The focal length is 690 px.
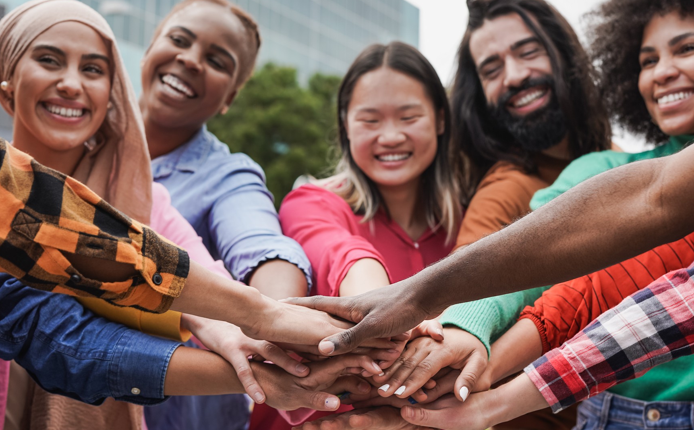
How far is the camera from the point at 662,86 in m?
2.63

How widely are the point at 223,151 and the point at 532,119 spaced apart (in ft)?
5.07

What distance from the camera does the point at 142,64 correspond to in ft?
12.4

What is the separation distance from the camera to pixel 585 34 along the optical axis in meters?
3.32

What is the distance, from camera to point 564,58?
128 inches

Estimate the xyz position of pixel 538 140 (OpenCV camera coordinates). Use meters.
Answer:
(0.87, -0.34, 3.13)

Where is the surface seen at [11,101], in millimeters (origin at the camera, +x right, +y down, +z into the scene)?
(-1338, -451, 2758)

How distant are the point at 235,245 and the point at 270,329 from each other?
64 centimetres

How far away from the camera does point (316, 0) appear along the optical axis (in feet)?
122

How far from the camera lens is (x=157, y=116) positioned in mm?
3598

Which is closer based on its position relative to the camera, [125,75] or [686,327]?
[686,327]

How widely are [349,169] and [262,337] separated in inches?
46.2

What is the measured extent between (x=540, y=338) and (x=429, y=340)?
14.9 inches

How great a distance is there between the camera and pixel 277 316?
2.27 meters

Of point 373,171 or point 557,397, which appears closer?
point 557,397

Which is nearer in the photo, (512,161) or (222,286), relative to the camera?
(222,286)

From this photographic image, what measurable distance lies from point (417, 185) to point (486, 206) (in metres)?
0.46

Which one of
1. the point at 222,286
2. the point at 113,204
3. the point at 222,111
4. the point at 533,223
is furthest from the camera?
the point at 222,111

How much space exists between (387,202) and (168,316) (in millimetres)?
1223

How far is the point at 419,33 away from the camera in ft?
148

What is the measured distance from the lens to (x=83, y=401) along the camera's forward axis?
232cm

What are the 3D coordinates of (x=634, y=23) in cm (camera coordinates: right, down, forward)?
(119, -79, 286)

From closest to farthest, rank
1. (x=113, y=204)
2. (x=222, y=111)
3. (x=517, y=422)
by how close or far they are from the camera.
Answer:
1. (x=113, y=204)
2. (x=517, y=422)
3. (x=222, y=111)
